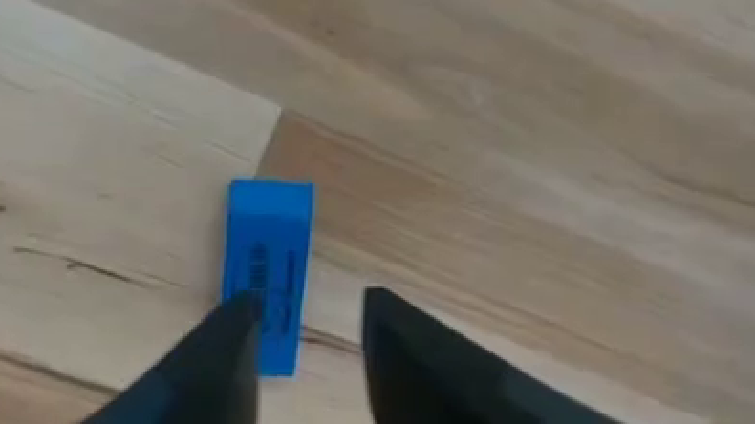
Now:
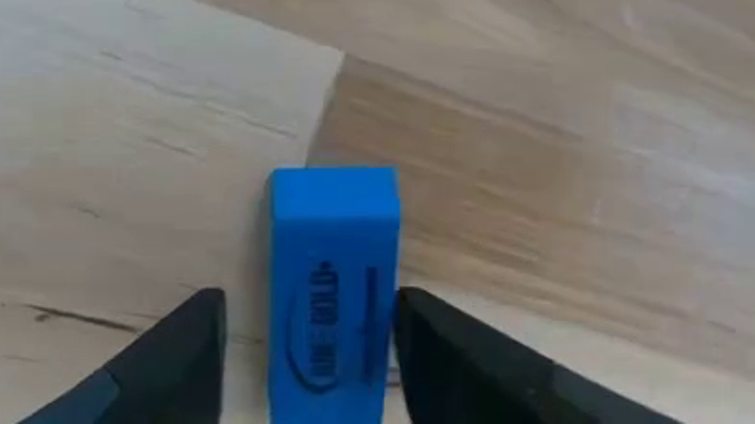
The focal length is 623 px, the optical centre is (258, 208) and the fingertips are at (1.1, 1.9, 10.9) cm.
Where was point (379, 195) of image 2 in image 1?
[296, 201]
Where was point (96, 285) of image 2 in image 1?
[107, 247]
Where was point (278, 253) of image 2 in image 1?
[231, 236]
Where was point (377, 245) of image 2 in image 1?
[297, 236]
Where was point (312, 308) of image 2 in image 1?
[251, 276]
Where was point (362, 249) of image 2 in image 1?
[287, 238]
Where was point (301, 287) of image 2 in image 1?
[244, 260]
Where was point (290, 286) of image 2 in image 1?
[237, 259]
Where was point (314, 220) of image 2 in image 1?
[251, 213]
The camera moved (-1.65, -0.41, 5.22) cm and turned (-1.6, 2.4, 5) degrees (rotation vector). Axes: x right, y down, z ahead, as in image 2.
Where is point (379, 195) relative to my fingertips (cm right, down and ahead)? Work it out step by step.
Same point in image 1: (296, 201)
Lens distortion: small
Without the rotation = (296, 201) rotated by (1.6, -2.4, -5) degrees = (268, 181)
Disparity in x = 268 - 379 = -111 px
Pixels from centre = 268 - 258 = 10 px
Depth = (focal length * move right - pixels from centre * move ahead) / disparity = (623 * (-1.65) - 10 * 5.22) / (-111) = (-1027.95 - 52.2) / (-111) = -1080.15 / (-111) = 9.7 cm
Right of the camera = (x - centre x) * depth / focal length = (379 - 258) * 9.7 / 623 = 1.9 cm
Down from the camera = (y - centre y) * depth / focal length = (195 - 208) * 9.7 / 623 = -0.2 cm
Offset = (right, down, depth) - fingertips = (1.9, -0.2, 9.7) - (1.1, 1.9, 10.9) = (0.8, -2.1, -1.2) cm
Between the fingers? no
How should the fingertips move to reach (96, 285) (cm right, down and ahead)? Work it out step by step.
Same point in image 1: (107, 247)
Lens distortion: small
Without the rotation = (107, 247) rotated by (1.6, -2.4, -5) degrees = (83, 244)
Disparity in y = 244 - 285 = -41 px
Pixels from centre = 244 - 208 = 36 px
Depth = (focal length * move down - pixels from centre * move ahead) / disparity = (623 * (-0.41) - 36 * 5.22) / (-41) = (-255.43 - 187.92) / (-41) = -443.35 / (-41) = 10.8 cm
Right of the camera = (x - centre x) * depth / focal length = (96 - 258) * 10.8 / 623 = -2.8 cm
Down from the camera = (y - centre y) * depth / focal length = (285 - 208) * 10.8 / 623 = 1.3 cm
Offset = (right, down, depth) - fingertips = (-2.8, 1.3, 10.8) - (1.1, 1.9, 10.9) = (-3.9, -0.6, -0.1) cm
Between the fingers? maybe
